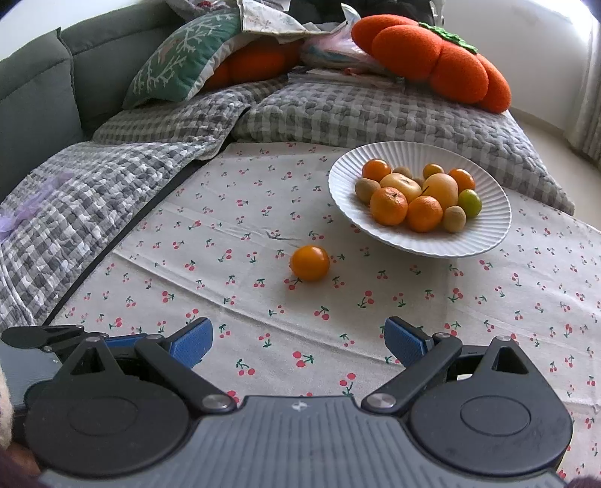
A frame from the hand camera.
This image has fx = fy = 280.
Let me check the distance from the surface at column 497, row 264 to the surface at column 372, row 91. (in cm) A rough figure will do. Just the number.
38
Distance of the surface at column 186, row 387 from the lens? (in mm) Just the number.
61
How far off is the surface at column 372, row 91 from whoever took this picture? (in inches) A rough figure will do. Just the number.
17
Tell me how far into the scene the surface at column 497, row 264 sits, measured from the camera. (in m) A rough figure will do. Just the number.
0.25
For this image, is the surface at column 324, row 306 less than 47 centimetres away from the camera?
Yes.
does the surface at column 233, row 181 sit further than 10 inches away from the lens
Yes.
